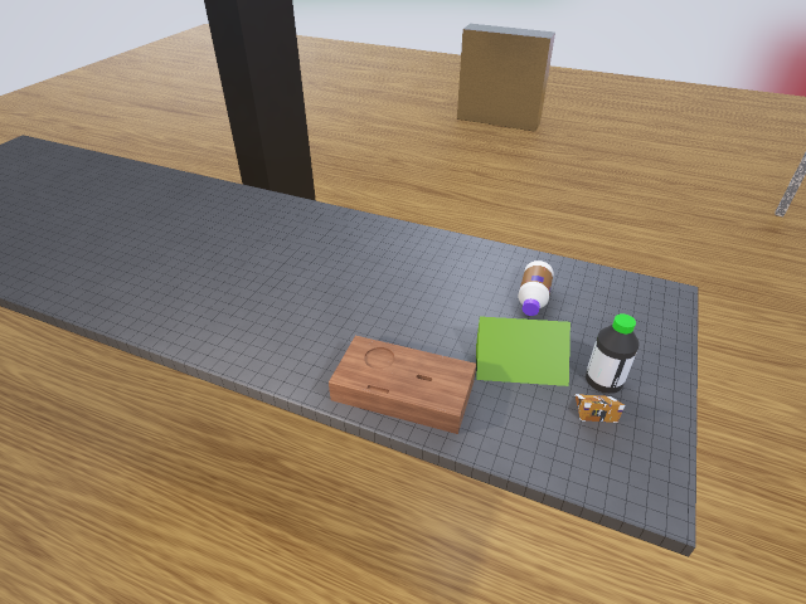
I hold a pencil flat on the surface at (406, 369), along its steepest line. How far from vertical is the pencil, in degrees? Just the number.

90

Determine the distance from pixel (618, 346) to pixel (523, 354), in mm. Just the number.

150

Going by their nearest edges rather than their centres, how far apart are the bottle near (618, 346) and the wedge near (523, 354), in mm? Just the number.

30

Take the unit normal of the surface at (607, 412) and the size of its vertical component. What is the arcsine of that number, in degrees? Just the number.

0

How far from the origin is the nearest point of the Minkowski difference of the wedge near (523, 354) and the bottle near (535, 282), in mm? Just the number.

72

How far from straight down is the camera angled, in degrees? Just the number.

50

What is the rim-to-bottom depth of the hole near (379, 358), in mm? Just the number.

4

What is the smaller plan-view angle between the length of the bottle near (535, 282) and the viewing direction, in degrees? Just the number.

18

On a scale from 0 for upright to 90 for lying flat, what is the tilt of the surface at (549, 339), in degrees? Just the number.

48

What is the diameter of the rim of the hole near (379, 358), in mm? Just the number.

49

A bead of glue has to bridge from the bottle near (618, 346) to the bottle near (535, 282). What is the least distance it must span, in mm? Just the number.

132

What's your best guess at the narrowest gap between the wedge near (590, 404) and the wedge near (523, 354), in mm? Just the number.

18

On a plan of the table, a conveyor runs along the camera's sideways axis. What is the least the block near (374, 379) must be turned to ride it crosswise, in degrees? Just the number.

72

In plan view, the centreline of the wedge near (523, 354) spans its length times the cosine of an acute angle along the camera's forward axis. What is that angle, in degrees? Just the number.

85

